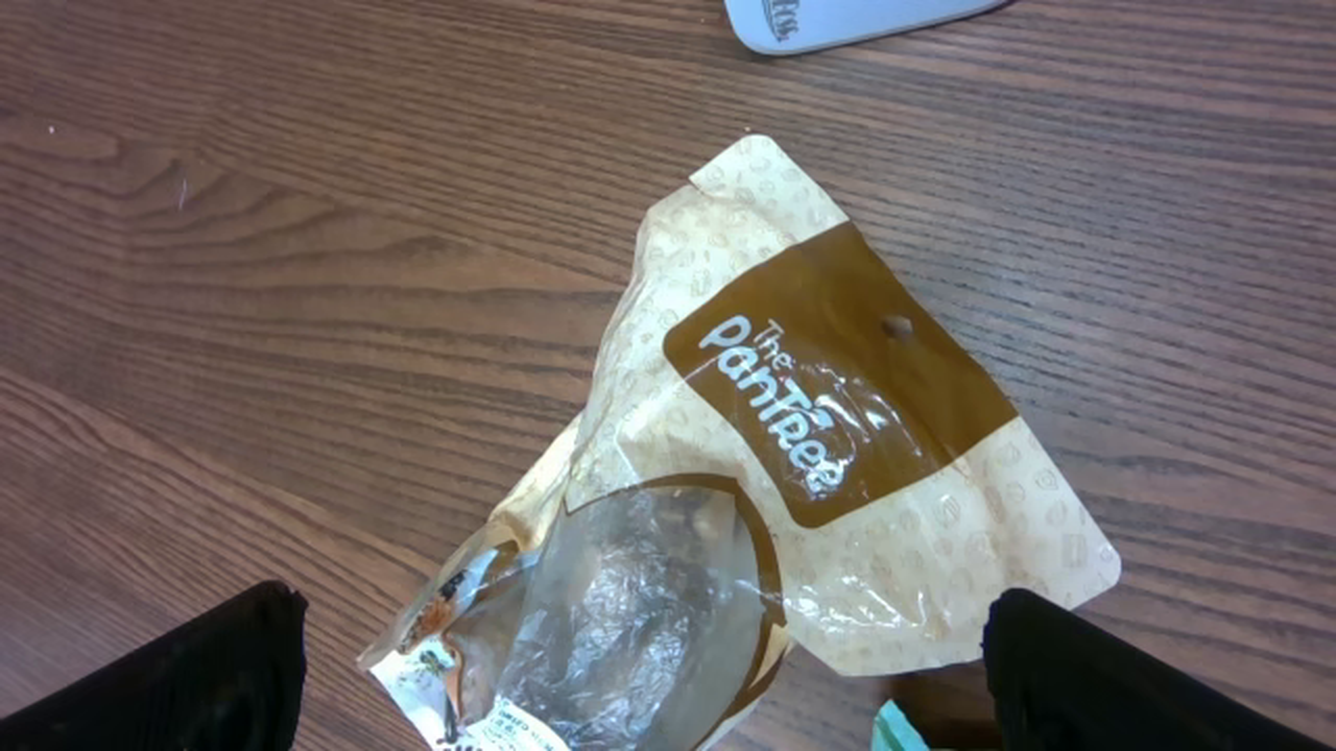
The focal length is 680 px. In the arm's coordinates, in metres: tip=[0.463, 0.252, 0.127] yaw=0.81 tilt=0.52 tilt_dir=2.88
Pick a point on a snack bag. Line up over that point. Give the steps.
Snack bag: pixel (796, 491)
Going straight down, the gripper lands at: (749, 515)
Offset right in the picture ≈ 0.013 m
Offset up in the picture ≈ 0.007 m
Picture right, in the arm's axes = (cos(yaw), sin(yaw)) = (cos(0.81), sin(0.81)) = (0.689, 0.724)
Picture up, in the arm's axes = (-sin(yaw), cos(yaw)) = (-0.724, 0.689)
Move = offset right × picture right + offset up × picture up = 0.013 × (0.689, 0.724) + 0.007 × (-0.724, 0.689) = (0.004, 0.014) m
Target = tip + move = (0.463, 0.252) + (0.004, 0.014) = (0.467, 0.266) m
Distance to move = √(0.004² + 0.014²) = 0.015 m
Lined up before the move (within 0.02 m)? 0.015 < 0.02, so yes
